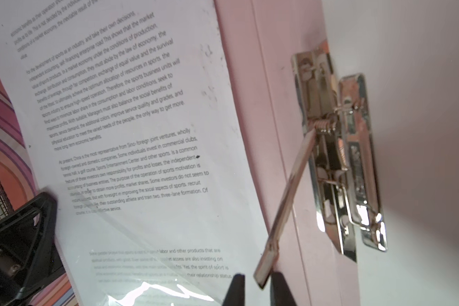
> Using the camera on my hand, how far up or down is the metal clip from where I point?
a) 4.0cm down
b) 4.0cm up
b) 4.0cm up
> how far do I still have to push forward to be even with the metal clip
a) 2.1cm
b) 3.6cm
b) 3.6cm
> how much left or right till im lined up with the metal clip
a) 3.9cm right
b) 3.9cm left
a) 3.9cm right
